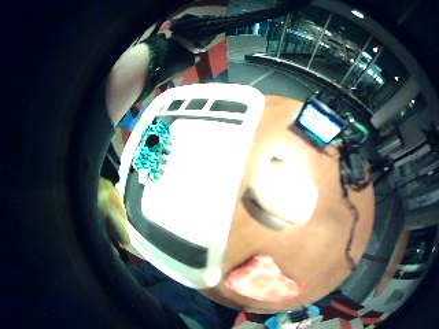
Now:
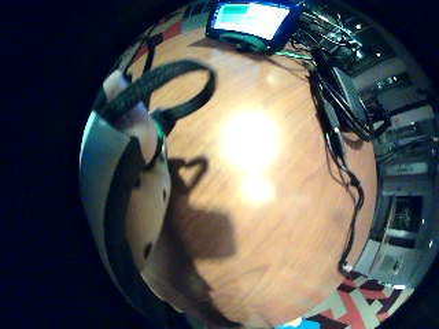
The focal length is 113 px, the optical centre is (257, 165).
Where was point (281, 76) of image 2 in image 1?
[328, 161]
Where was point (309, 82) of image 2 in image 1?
[338, 161]
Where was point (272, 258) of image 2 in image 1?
[320, 231]
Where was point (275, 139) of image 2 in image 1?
[324, 190]
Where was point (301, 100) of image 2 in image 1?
[333, 173]
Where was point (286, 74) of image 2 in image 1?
[329, 159]
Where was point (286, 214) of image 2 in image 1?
[325, 214]
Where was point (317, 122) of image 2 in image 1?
[338, 182]
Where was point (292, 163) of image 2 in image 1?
[328, 198]
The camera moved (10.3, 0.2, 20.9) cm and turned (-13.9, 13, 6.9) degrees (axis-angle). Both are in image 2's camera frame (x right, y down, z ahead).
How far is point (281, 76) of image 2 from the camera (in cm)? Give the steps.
Same point in image 1: (328, 161)
Lens distortion: too large to triangulate
Estimated depth ≈ 10.7 cm
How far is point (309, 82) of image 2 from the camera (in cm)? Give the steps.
Same point in image 1: (338, 161)
Lens distortion: too large to triangulate
Estimated depth ≈ 12.0 cm
